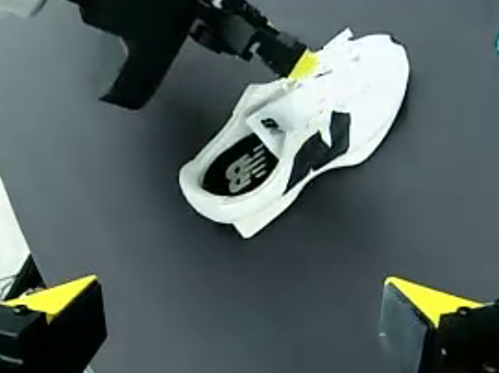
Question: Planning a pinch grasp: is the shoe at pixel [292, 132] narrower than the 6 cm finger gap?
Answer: No

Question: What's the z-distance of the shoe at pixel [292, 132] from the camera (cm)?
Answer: 38.5 cm

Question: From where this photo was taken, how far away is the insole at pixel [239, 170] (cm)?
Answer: 42.3 cm

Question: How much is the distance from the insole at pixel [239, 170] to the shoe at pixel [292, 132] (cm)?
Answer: 7.7 cm

